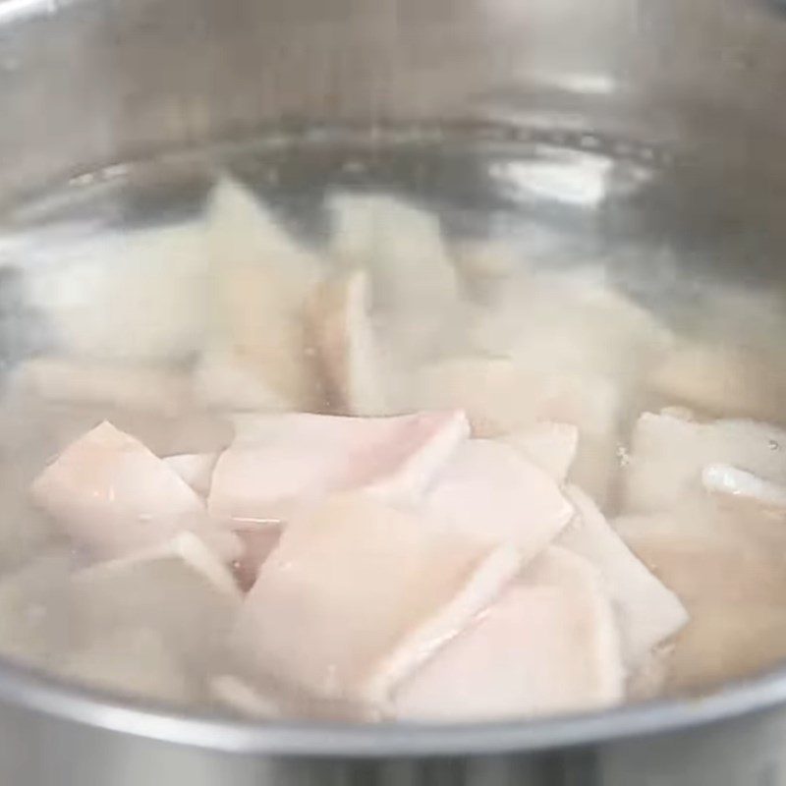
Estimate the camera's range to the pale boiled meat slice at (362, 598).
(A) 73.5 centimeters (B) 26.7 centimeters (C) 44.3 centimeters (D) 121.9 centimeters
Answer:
(C) 44.3 centimeters
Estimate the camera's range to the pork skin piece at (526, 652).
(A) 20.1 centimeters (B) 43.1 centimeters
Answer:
(B) 43.1 centimeters
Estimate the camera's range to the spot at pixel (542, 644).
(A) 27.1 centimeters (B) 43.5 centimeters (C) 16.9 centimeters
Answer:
(B) 43.5 centimeters
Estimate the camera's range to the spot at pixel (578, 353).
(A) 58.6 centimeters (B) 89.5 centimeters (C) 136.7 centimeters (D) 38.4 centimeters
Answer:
(A) 58.6 centimeters
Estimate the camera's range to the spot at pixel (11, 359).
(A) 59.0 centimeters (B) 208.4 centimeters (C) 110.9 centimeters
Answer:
(A) 59.0 centimeters
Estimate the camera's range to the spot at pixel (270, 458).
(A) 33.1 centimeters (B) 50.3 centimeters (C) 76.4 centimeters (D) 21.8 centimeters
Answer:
(B) 50.3 centimeters
